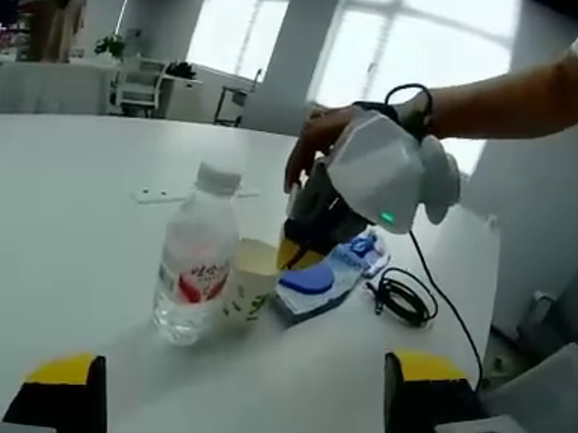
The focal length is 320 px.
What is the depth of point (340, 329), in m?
0.379
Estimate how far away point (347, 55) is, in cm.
262.8
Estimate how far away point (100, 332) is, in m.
0.268
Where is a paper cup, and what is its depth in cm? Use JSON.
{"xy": [252, 282], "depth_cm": 29.9}
